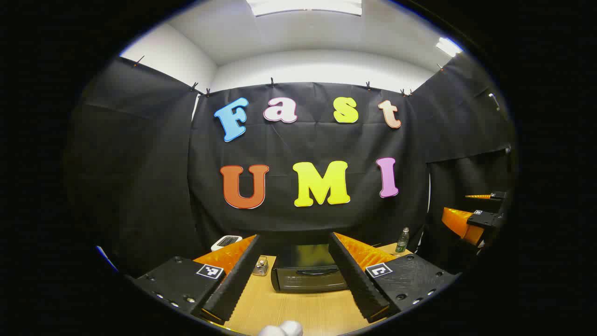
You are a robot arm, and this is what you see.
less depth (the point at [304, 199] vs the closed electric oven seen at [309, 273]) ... closed electric oven seen at [309, 273]
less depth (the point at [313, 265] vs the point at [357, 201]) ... point at [313, 265]
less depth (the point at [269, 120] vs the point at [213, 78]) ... point at [269, 120]
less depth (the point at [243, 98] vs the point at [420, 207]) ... point at [420, 207]
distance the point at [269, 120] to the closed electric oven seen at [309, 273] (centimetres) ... 95.0
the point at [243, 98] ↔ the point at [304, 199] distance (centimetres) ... 90.1
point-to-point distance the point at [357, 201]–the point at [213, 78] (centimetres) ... 193.9
